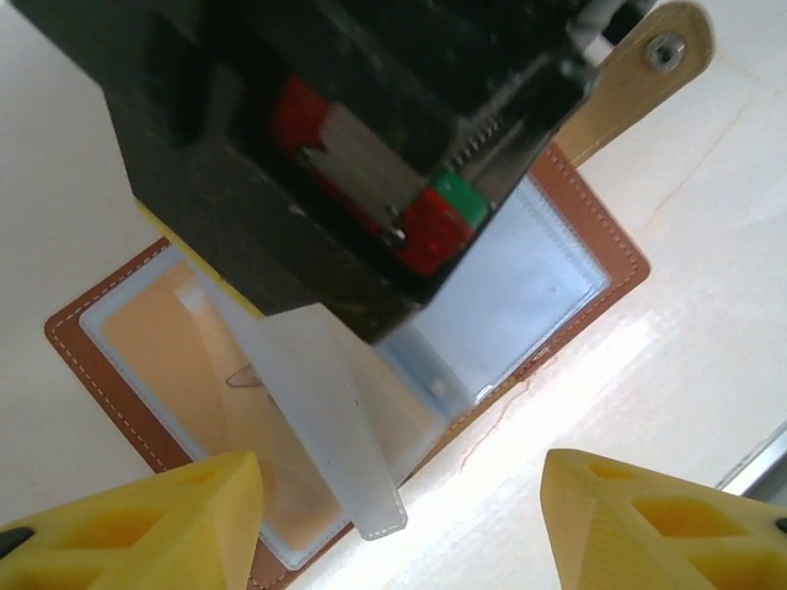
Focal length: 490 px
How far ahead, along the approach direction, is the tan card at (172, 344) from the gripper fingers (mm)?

About 51 mm.

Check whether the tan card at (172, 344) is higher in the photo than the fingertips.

Yes.

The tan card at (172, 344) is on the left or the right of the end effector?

Left.

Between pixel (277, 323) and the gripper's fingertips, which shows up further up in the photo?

Pixel (277, 323).

